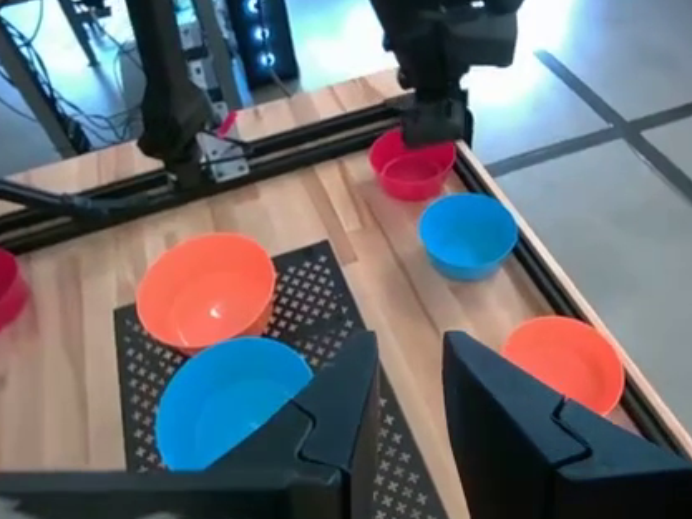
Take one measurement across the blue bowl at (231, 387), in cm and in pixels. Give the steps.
Real span ≈ 11.5 cm
Edge pixels: (157, 447), (284, 344)
Span in pixels = √((284 - 157)² + (447 - 344)²) = 164 px
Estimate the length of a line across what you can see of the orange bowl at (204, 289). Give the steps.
Real span ≈ 11.6 cm
Edge pixels: (139, 311), (274, 272)
Span in pixels = √((274 - 139)² + (311 - 272)²) = 141 px
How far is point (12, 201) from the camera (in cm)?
69.4
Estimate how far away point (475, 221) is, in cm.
69.9
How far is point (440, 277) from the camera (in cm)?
67.6
